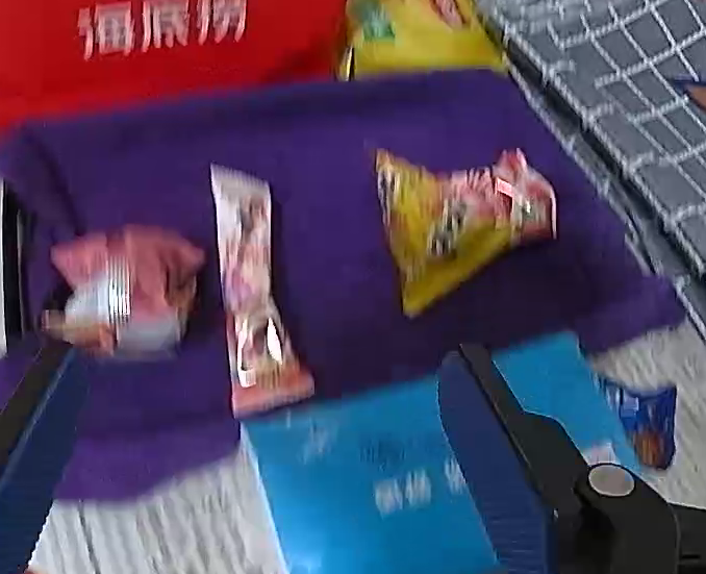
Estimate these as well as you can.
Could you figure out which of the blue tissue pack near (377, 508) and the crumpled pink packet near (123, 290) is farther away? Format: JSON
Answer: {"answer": "crumpled pink packet"}
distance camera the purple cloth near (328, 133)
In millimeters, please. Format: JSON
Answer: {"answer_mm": 399}
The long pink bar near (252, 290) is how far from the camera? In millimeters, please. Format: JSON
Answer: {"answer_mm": 305}
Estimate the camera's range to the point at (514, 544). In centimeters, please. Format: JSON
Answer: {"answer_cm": 8.4}
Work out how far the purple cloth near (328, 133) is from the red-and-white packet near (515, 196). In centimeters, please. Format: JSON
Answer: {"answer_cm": 12.5}
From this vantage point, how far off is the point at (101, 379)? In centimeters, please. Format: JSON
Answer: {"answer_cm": 28.5}
